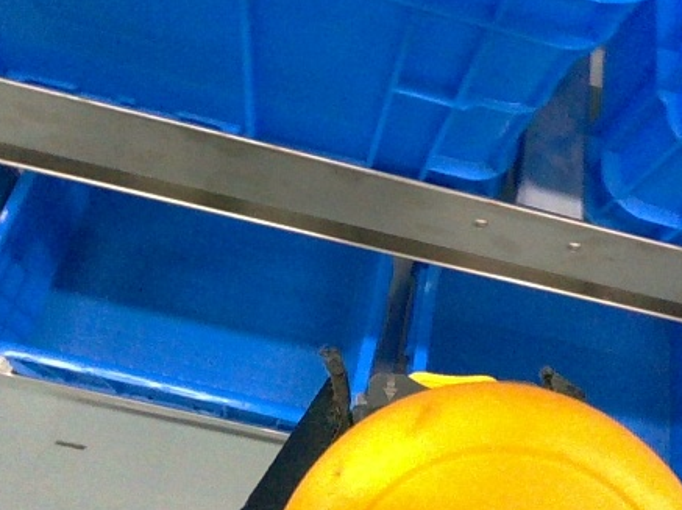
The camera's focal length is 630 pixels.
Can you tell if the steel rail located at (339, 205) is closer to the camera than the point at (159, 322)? yes
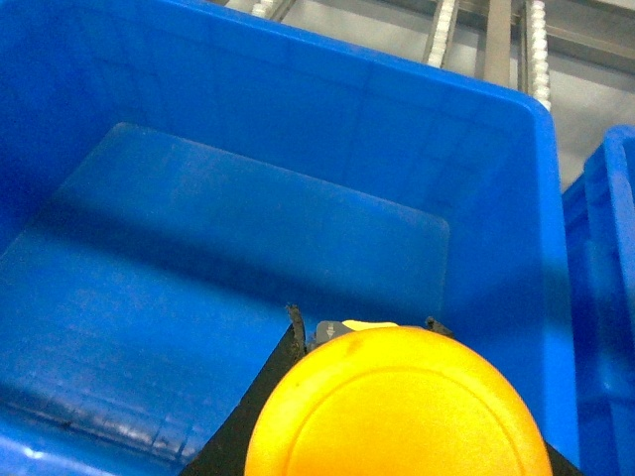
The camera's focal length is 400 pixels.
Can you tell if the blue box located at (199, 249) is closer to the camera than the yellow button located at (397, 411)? no
